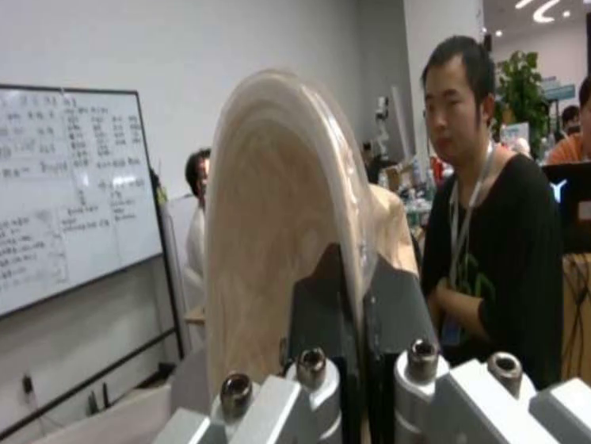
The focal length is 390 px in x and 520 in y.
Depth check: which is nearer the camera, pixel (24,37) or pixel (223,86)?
Pixel (24,37)
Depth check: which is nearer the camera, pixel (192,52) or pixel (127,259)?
Pixel (127,259)
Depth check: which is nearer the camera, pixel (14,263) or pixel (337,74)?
Pixel (14,263)
